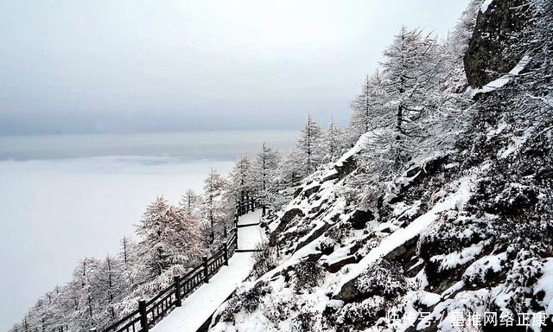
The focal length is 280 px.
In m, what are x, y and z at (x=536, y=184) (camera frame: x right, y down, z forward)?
(5.95, 0.43, 6.52)

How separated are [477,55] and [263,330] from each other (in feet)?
47.9

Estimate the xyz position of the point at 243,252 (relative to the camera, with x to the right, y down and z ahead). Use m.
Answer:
(-2.46, 6.43, 21.06)

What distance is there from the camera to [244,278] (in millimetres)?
14758

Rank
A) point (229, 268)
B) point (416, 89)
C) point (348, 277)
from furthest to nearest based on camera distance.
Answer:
point (229, 268) → point (416, 89) → point (348, 277)

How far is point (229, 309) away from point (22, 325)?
8304 cm

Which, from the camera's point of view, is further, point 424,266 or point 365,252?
point 365,252

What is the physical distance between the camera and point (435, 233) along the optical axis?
23.2ft

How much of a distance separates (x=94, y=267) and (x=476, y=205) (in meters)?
38.4

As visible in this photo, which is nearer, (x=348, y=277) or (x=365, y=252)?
(x=348, y=277)

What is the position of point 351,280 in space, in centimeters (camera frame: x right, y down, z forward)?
(206, 316, 784)

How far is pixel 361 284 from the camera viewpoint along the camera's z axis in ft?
24.2

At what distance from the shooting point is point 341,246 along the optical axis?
36.3 ft

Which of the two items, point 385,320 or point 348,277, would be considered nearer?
point 385,320

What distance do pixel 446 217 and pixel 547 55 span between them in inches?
174

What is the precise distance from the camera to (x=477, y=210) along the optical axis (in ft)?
22.5

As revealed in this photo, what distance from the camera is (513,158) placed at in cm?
819

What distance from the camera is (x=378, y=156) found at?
41.6 feet

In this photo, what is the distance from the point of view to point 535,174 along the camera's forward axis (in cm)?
698

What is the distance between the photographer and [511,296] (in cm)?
419

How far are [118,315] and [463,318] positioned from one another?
2508 centimetres

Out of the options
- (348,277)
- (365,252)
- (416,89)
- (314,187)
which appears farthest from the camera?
(314,187)

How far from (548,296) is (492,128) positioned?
9.03 m
